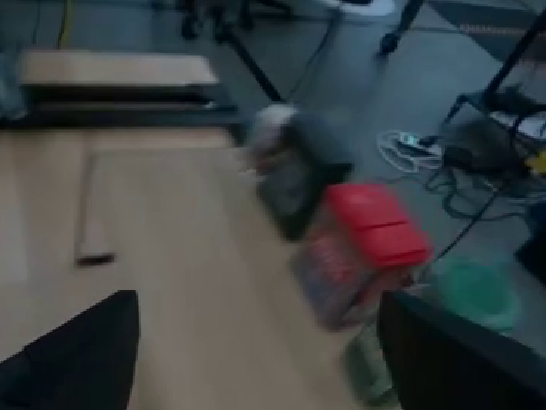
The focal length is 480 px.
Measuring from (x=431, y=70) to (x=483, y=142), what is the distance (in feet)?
2.343

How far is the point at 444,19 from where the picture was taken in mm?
3748

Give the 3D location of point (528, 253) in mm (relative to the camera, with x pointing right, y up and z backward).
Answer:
(1039, -203, -2096)

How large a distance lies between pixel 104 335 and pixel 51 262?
43.4 centimetres

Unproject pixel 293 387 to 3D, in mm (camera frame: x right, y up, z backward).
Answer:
(12, -113, -298)

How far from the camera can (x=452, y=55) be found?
3373mm

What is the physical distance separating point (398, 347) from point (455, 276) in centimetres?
17.0

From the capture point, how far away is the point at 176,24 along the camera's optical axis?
2578 mm

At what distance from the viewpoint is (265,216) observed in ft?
1.295

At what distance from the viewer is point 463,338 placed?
0.270 ft

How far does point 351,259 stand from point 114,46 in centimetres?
222.2

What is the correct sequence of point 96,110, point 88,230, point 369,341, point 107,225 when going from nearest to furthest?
point 369,341, point 107,225, point 88,230, point 96,110

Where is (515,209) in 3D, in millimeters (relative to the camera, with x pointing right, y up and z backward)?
(1102, -24, -2350)

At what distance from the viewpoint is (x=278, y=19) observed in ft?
9.876

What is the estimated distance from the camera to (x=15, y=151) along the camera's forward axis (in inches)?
21.60

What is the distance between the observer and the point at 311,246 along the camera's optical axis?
34.2cm

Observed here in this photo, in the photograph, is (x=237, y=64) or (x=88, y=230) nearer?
(x=88, y=230)

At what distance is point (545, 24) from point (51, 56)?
2.775m

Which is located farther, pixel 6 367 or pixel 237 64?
pixel 237 64

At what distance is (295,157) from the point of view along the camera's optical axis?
0.354 meters

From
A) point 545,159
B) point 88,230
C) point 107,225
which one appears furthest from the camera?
point 545,159

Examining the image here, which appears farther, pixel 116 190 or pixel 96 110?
pixel 96 110

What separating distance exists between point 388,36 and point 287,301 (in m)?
3.132
